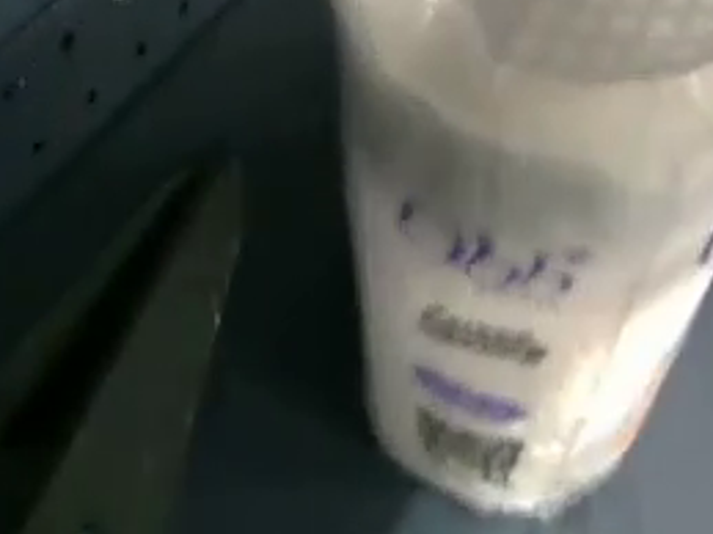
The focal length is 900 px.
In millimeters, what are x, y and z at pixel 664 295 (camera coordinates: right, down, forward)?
(49, 5, 138)

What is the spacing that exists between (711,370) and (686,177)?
15.6 cm

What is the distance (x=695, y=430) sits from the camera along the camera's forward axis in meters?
0.24

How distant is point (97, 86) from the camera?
32.5 centimetres

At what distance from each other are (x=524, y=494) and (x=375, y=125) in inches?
5.09

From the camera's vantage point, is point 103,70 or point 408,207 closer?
point 408,207

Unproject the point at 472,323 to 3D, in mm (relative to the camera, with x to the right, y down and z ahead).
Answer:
(19, 9, 149)

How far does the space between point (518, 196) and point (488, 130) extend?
0.46 inches

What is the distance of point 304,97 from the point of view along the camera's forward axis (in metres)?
0.33

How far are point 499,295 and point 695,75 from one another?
49 mm

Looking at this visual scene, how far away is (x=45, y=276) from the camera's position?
0.999 feet

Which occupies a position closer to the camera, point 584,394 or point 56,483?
point 56,483

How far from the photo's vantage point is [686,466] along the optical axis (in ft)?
0.76

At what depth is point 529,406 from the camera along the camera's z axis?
17.0 cm

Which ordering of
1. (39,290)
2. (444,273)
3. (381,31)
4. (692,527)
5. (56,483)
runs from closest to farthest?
(56,483)
(381,31)
(444,273)
(692,527)
(39,290)

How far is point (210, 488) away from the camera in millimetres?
256

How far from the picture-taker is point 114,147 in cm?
32.9

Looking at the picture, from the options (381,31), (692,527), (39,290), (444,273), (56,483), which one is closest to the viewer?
(56,483)

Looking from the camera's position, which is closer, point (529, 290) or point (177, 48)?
point (529, 290)

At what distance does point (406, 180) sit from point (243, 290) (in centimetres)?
17.2

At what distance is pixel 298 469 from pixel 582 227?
157 millimetres

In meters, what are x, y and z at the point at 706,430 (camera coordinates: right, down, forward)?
(0.095, 0.045, 0.236)

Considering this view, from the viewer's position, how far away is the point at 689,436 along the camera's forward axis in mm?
237
